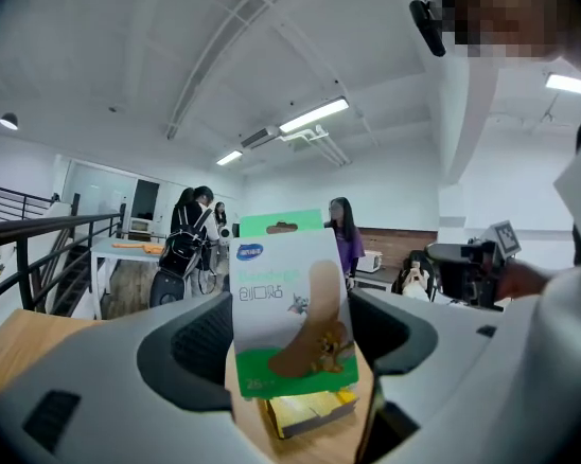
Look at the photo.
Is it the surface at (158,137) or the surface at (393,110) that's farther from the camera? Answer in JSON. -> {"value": "surface at (158,137)"}
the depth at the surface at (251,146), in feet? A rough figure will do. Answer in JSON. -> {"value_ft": 10}
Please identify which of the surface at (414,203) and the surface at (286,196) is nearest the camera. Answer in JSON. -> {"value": "surface at (414,203)"}
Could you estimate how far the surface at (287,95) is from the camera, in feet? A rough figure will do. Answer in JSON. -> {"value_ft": 7}
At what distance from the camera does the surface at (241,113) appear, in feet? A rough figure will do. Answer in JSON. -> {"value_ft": 9}
